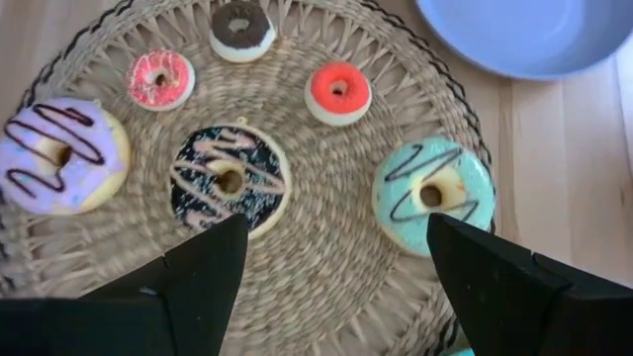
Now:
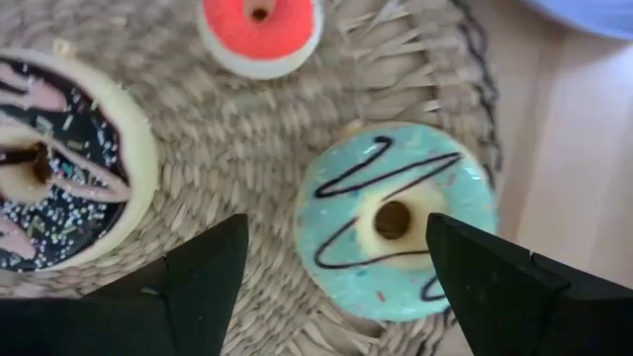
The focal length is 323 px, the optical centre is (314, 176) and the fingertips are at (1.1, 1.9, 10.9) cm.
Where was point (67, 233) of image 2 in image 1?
[256, 213]
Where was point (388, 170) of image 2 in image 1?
[423, 161]
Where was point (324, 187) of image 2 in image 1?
[389, 174]
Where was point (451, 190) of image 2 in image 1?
[461, 168]
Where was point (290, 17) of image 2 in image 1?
[356, 90]
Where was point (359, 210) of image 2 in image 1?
[411, 185]
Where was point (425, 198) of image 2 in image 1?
[448, 175]
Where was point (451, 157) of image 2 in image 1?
[458, 150]
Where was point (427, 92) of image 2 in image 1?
[436, 124]
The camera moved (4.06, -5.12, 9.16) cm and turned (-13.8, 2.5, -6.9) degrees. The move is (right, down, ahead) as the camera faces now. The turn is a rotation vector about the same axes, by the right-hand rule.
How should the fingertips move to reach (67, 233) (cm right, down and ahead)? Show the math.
In image 1: (256, 213)
Lens distortion: small
Corrected for the turn = (256, 213) rotated by (13.8, -2.5, 6.9) degrees = (242, 127)
Disparity in x = 242 - 67 = 175 px
Pixels from centre = 242 - 314 = -72 px
Depth = (focal length * move right - pixels from centre * move ahead) / disparity = (323 * 4.06 - (-72) * 9.16) / 175 = (1311.38 - (-659.52)) / 175 = 1970.9 / 175 = 11.3 cm
Right of the camera: about -8.8 cm
Down from the camera: about 2.1 cm
Offset = (right, down, depth) - fingertips = (-8.8, 2.1, 11.3) - (1.1, 1.9, 10.9) = (-9.9, 0.2, 0.4) cm
Is that point where the fingertips would close? no
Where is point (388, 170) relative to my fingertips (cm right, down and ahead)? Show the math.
In image 1: (423, 161)
Lens distortion: small
Corrected for the turn = (423, 161) rotated by (13.8, -2.5, 6.9) degrees = (417, 95)
Disparity in y = 95 - 170 = -75 px
Pixels from centre = 95 - 176 = -81 px
Depth = (focal length * move down - pixels from centre * move ahead) / disparity = (323 * (-5.12) - (-81) * 9.16) / (-75) = (-1653.76 - (-741.96)) / (-75) = -911.8 / (-75) = 12.2 cm
Right of the camera = (x - centre x) * depth / focal length = (388 - 314) * 12.2 / 323 = 2.8 cm
Down from the camera = (y - centre y) * depth / focal length = (170 - 176) * 12.2 / 323 = -0.2 cm
Offset = (right, down, depth) - fingertips = (2.8, -0.2, 12.2) - (1.1, 1.9, 10.9) = (1.7, -2.1, 1.3) cm
Is that point where the fingertips would close? no
